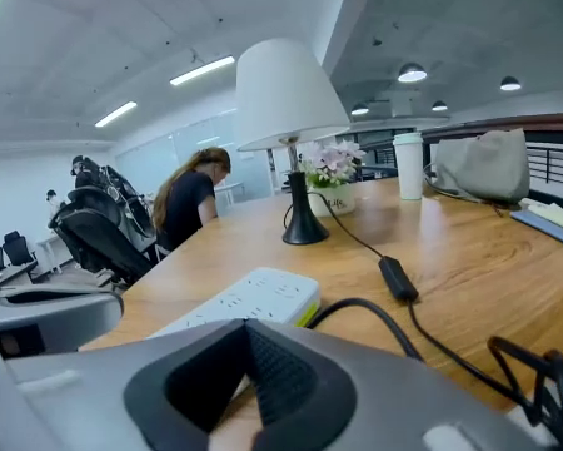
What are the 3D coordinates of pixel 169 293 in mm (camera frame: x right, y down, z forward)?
(-175, 111, 256)

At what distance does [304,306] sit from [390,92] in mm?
6909

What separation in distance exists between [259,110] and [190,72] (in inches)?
142.64

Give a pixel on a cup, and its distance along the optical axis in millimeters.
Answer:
[408, 164], 500 millimeters

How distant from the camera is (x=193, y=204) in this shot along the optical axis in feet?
2.36

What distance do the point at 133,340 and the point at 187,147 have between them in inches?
184.98

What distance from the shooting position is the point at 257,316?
0.16 metres

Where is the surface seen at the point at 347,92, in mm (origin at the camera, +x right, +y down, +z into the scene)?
(2019, -3803, 4814)

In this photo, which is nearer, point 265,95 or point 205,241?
point 265,95

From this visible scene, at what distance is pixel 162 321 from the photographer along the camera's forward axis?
0.20 metres

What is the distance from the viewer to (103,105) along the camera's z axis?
2840 mm

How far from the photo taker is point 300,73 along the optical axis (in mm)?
239

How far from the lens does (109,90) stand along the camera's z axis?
2.55 meters

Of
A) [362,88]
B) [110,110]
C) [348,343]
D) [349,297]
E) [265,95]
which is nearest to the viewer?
[348,343]

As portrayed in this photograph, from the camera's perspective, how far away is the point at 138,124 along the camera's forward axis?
11.769 ft

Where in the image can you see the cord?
[390,326]

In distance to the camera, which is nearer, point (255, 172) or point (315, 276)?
point (315, 276)

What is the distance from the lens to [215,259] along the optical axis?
359 mm

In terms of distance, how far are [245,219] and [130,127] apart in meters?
5.36
